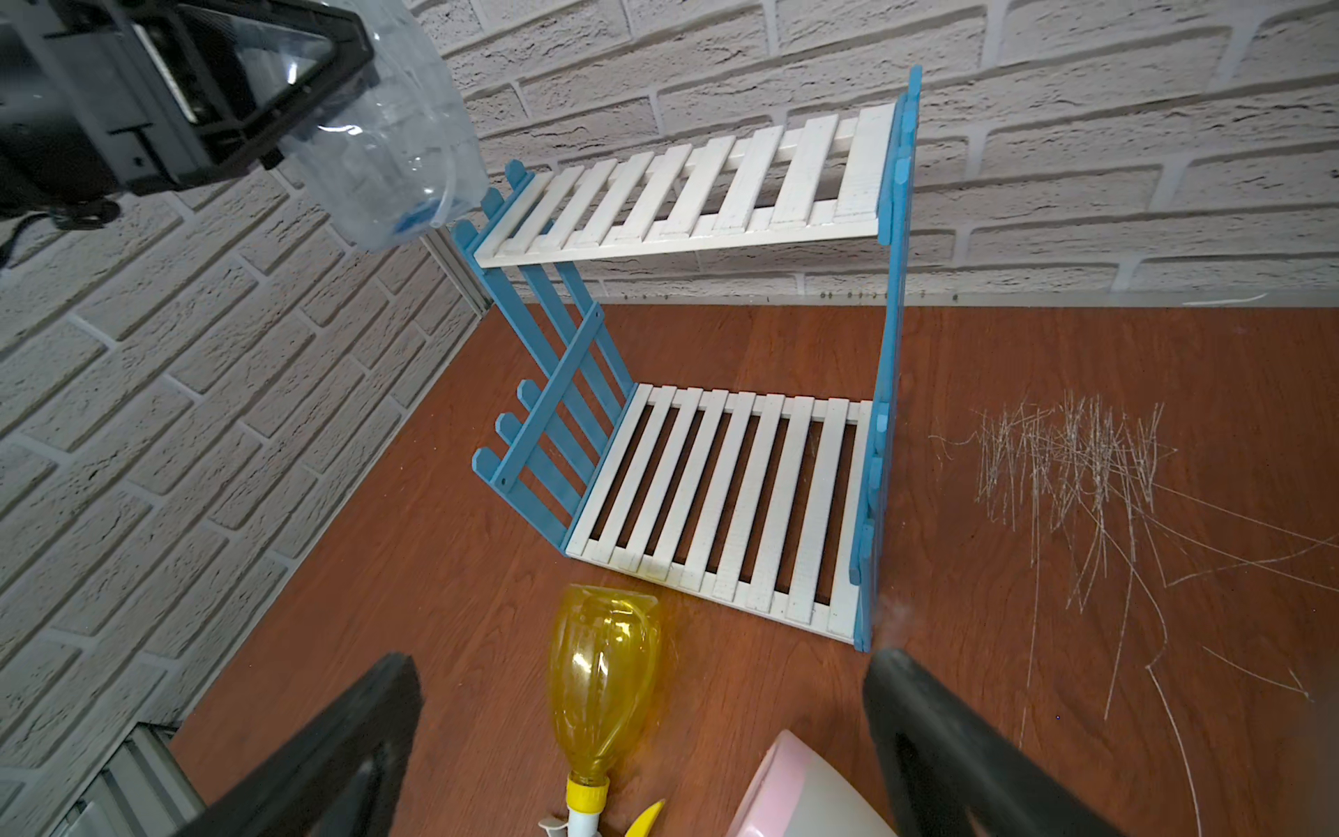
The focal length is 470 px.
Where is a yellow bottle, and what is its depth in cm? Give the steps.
Location: (607, 635)
Opposite edges: (551, 706), (643, 721)
Apparent span = sqrt((643 - 551)^2 + (721 - 706)^2) = 93 px
Physical span ≈ 7.1 cm
Depth = focal length * physical span / apparent span = 470 * 7.1 / 93 = 35.9 cm
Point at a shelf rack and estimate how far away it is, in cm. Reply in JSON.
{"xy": [657, 524], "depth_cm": 47.9}
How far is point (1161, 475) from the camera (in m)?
0.361
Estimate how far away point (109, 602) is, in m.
0.539
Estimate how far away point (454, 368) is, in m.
0.806
